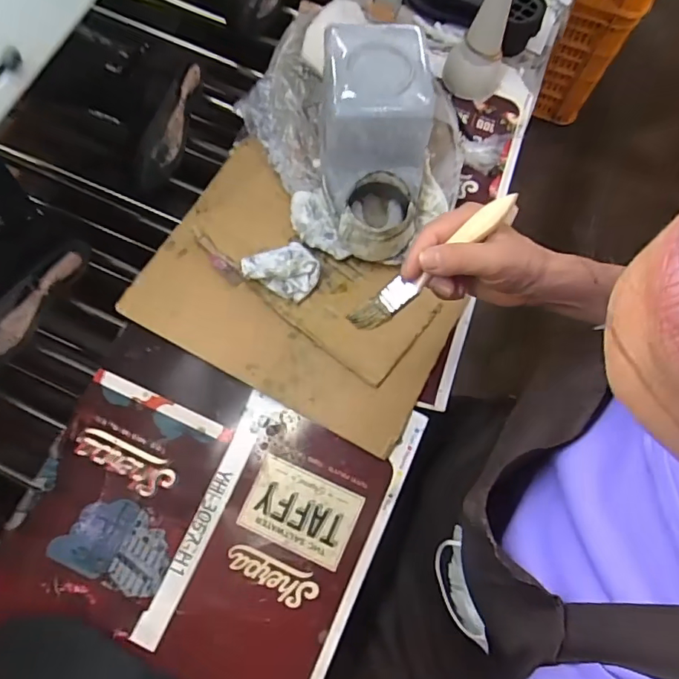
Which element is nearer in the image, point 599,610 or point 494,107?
point 599,610

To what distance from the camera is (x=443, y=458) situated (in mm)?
587

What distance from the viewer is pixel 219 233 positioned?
551mm

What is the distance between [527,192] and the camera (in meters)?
1.713

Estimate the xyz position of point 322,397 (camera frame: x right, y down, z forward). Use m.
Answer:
(-0.017, 0.058, 0.510)

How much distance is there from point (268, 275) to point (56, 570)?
1.141ft

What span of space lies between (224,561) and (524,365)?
3.594 ft

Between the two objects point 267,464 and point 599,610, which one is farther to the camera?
point 267,464

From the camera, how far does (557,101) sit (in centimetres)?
147.4

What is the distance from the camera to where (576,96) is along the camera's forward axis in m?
1.482

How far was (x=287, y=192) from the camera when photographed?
0.579 m

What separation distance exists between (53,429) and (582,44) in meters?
1.473

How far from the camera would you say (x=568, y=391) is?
29.8 cm

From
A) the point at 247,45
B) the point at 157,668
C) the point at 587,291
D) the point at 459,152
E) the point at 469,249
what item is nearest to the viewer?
the point at 469,249

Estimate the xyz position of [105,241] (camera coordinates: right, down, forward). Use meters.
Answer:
(-0.286, -0.120, 0.620)

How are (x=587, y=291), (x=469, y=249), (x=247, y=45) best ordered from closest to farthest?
(x=469, y=249), (x=587, y=291), (x=247, y=45)

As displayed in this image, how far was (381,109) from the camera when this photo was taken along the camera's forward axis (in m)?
0.463

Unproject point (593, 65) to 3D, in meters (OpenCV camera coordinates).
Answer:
(0.680, -0.734, 1.358)

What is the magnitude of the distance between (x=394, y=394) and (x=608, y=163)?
1.557 metres

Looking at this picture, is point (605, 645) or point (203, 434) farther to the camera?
point (203, 434)

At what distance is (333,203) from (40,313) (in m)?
0.351

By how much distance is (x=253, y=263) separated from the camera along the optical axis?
0.529 metres

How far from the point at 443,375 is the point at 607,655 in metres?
0.355
